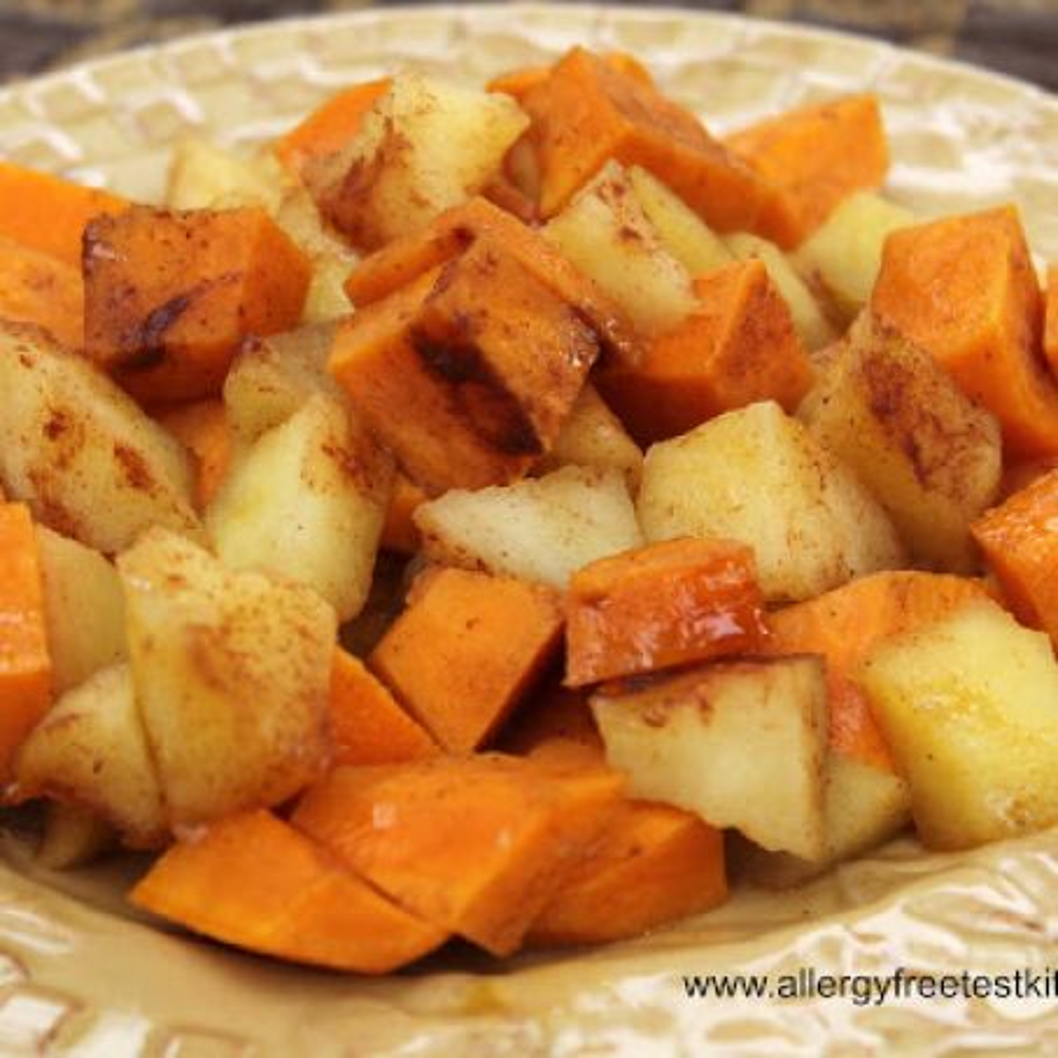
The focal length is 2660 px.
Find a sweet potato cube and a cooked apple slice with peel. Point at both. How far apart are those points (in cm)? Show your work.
Sweet potato cube: at (462, 835), depth ≈ 24.5 cm
Cooked apple slice with peel: at (224, 676), depth ≈ 24.8 cm
Offset in the image plane ≈ 2.6 cm
Depth offset = 24.8 - 24.5 = 0.3 cm
Total distance = sqrt(offset in the image plane^2 + depth offset^2) = sqrt(2.6^2 + 0.3^2) = 2.6 cm
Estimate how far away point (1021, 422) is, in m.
0.296
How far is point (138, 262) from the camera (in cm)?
29.5
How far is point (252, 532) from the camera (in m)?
0.276
